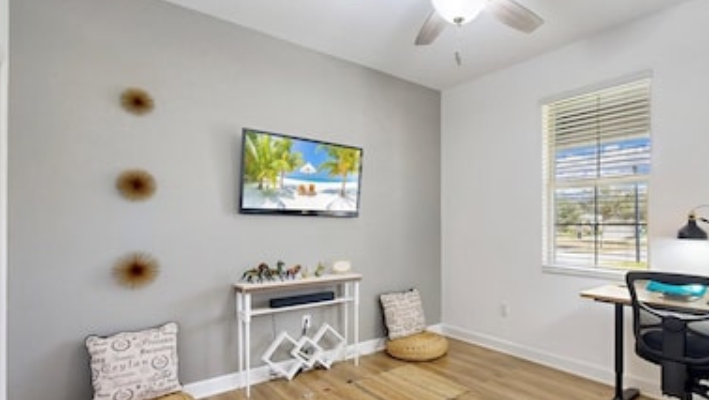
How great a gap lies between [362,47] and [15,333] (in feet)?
9.50

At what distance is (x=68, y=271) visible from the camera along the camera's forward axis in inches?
104

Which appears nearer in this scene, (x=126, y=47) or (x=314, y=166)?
(x=126, y=47)

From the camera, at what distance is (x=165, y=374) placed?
106 inches

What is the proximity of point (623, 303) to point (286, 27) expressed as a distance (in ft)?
9.83

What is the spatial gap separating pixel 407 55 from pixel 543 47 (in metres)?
1.12

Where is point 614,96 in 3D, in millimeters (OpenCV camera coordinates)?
(2000, -785, 2873)

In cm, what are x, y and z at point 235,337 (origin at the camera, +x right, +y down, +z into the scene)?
(-82, 102, 313)

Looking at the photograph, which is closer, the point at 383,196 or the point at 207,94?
the point at 207,94

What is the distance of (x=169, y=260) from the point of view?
294cm

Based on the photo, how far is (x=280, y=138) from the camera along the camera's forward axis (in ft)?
10.9

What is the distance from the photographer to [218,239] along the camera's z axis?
3.13m

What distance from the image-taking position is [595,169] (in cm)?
298

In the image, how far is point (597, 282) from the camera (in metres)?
2.85

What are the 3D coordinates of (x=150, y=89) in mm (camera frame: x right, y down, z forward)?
(-1247, -692, 2952)

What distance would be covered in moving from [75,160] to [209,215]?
2.56ft

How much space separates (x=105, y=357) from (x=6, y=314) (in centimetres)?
51

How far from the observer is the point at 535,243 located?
10.9 feet

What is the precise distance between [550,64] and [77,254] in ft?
11.8

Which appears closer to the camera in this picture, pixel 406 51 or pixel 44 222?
pixel 44 222

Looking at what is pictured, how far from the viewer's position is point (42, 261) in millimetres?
2587
